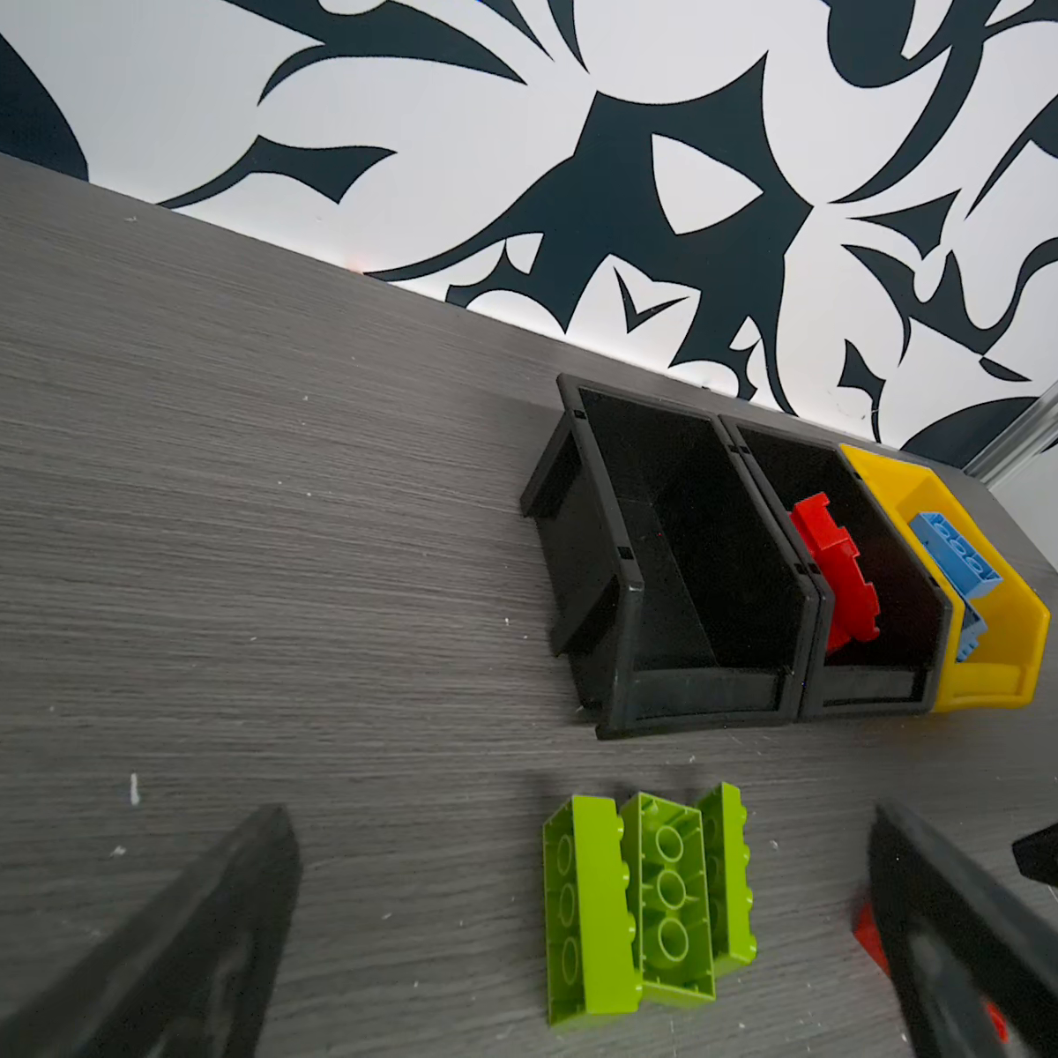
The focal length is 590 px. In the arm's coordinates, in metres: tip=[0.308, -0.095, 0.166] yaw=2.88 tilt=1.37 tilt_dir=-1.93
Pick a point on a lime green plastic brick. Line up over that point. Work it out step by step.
Lime green plastic brick: at (586, 920)
Going straight down, the gripper lands at: (368, 1047)
Offset right in the image ≈ 0.060 m
Offset up in the image ≈ 0.032 m
Image right, in the arm's axes = (cos(yaw), sin(yaw)) = (cos(2.88), sin(2.88)) = (-0.966, 0.259)
Image up, in the arm's axes = (-sin(yaw), cos(yaw)) = (-0.259, -0.966)
Move = offset right * image right + offset up * image up = 0.060 * (-0.966, 0.259) + 0.032 * (-0.259, -0.966) = (-0.066, -0.015) m
Goal = tip + move = (0.308, -0.095) + (-0.066, -0.015) = (0.242, -0.110) m
Length of the move = sqrt((-0.066)^2 + (-0.015)^2) = 0.068 m
Lined up to begin with (within 0.02 m)? 0.068 >= 0.02, so no
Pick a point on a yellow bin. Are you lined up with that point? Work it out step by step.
Yellow bin: at (992, 681)
Going straight down, the gripper lands at: (368, 1047)
Offset right in the image ≈ 0.360 m
Offset up in the image ≈ 0.197 m
Image right, in the arm's axes = (cos(yaw), sin(yaw)) = (cos(2.88), sin(2.88)) = (-0.966, 0.259)
Image up, in the arm's axes = (-sin(yaw), cos(yaw)) = (-0.259, -0.966)
Move = offset right * image right + offset up * image up = 0.360 * (-0.966, 0.259) + 0.197 * (-0.259, -0.966) = (-0.399, -0.097) m
Goal = tip + move = (0.308, -0.095) + (-0.399, -0.097) = (-0.091, -0.192) m
Length of the move = sqrt((-0.399)^2 + (-0.097)^2) = 0.411 m
Lined up (within 0.02 m)? 0.411 >= 0.02, so no
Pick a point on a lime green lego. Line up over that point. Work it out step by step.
Lime green lego: at (722, 806)
Going straight down, the gripper lands at: (368, 1047)
Offset right in the image ≈ 0.131 m
Offset up in the image ≈ 0.084 m
Image right, in the arm's axes = (cos(yaw), sin(yaw)) = (cos(2.88), sin(2.88)) = (-0.966, 0.259)
Image up, in the arm's axes = (-sin(yaw), cos(yaw)) = (-0.259, -0.966)
Move = offset right * image right + offset up * image up = 0.131 * (-0.966, 0.259) + 0.084 * (-0.259, -0.966) = (-0.148, -0.047) m
Goal = tip + move = (0.308, -0.095) + (-0.148, -0.047) = (0.160, -0.142) m
Length of the move = sqrt((-0.148)^2 + (-0.047)^2) = 0.155 m
Lined up to begin with (within 0.02 m)? 0.155 >= 0.02, so no
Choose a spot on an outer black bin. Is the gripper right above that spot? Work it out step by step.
Outer black bin: at (687, 604)
Going straight down, the gripper lands at: (368, 1047)
Offset right in the image ≈ 0.145 m
Offset up in the image ≈ 0.213 m
Image right, in the arm's axes = (cos(yaw), sin(yaw)) = (cos(2.88), sin(2.88)) = (-0.966, 0.259)
Image up, in the arm's axes = (-sin(yaw), cos(yaw)) = (-0.259, -0.966)
Move = offset right * image right + offset up * image up = 0.145 * (-0.966, 0.259) + 0.213 * (-0.259, -0.966) = (-0.195, -0.168) m
Goal = tip + move = (0.308, -0.095) + (-0.195, -0.168) = (0.113, -0.263) m
Length of the move = sqrt((-0.195)^2 + (-0.168)^2) = 0.257 m
Lined up (within 0.02 m)? 0.257 >= 0.02, so no
